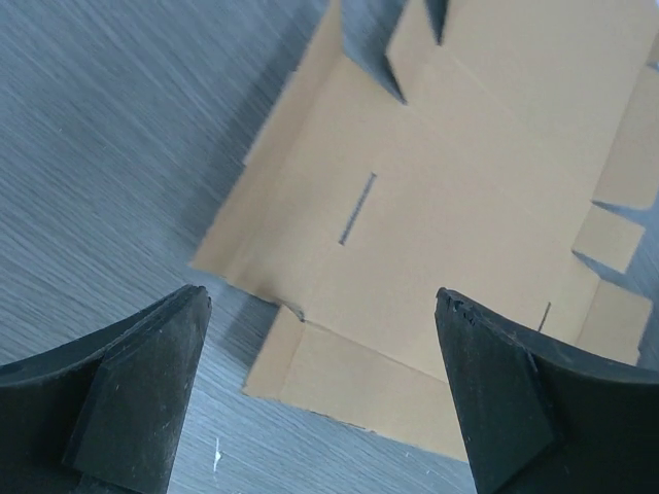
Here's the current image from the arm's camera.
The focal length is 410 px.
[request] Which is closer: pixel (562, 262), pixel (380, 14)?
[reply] pixel (380, 14)
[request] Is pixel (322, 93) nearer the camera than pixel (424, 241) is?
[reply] yes
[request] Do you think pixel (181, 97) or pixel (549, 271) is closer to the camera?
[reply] pixel (181, 97)
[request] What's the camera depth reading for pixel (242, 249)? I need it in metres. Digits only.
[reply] 0.26
